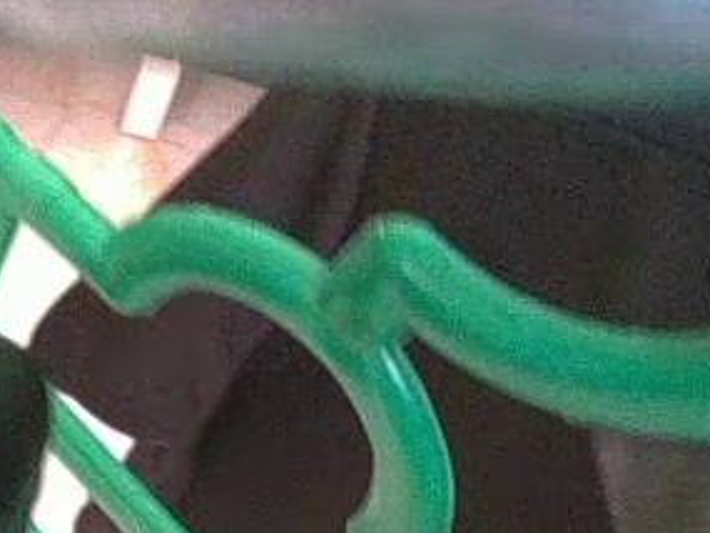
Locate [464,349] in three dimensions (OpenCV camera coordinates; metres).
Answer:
(0.008, 0.007, 0.079)

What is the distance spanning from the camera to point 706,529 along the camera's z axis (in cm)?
7.3

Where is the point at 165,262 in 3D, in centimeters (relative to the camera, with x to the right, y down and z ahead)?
(-2.2, 0.0, 11.4)

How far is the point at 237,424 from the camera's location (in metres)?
0.370

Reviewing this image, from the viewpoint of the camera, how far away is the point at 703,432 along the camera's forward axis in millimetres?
74

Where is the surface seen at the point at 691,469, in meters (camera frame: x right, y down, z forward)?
(0.025, 0.015, 0.076)

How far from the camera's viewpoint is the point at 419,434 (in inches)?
4.26

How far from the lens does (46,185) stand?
121 mm

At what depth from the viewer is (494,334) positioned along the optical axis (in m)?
0.077

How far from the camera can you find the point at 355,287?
3.50 inches

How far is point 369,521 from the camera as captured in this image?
121 mm

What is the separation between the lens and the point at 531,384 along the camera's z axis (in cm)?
7.7
